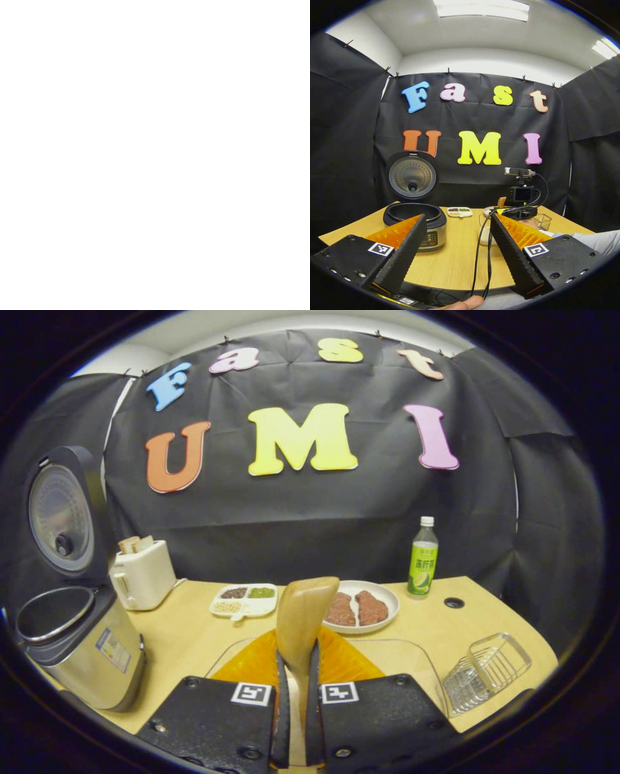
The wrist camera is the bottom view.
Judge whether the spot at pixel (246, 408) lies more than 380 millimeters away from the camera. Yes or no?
Yes.

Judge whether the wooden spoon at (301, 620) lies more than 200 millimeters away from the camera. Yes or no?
No.

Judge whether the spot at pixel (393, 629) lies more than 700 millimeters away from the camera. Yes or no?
No.

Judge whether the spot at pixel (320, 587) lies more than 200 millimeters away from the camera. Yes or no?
No.

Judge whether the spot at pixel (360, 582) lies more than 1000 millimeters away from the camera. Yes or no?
No.

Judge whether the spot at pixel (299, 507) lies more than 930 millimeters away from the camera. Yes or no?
No.

